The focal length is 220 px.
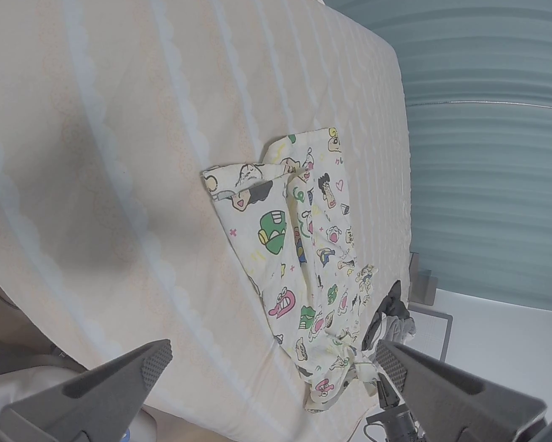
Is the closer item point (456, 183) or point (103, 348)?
point (103, 348)

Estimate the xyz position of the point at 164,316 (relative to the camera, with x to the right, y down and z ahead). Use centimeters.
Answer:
(-10.2, 8.6, 17.4)

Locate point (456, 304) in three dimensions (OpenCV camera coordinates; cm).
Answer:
(166.9, 73.4, 156.2)

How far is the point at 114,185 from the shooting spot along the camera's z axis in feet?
0.45

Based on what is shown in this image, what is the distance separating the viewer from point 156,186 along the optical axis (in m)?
0.16

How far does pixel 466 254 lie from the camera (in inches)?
56.67

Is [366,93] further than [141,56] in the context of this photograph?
Yes

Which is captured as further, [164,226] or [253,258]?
[253,258]

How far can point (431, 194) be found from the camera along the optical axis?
1.41 metres

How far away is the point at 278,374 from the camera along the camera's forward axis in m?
0.32

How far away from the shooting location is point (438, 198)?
4.566ft

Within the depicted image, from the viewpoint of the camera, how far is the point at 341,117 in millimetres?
416

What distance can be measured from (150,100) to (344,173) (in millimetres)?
342

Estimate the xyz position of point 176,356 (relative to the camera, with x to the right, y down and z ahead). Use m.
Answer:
(-0.100, 0.134, 0.182)

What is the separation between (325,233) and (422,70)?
4.518 feet

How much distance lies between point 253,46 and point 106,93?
0.19m

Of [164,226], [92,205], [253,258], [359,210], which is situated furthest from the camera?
[359,210]

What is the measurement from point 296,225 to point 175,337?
0.19m

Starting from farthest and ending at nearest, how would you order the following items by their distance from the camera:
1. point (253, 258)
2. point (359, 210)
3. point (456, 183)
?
point (456, 183) > point (359, 210) > point (253, 258)

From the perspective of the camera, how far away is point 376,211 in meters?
0.65

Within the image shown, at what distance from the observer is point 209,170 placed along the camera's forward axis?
19.5 centimetres

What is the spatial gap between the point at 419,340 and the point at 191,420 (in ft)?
6.15

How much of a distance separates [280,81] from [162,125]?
185mm
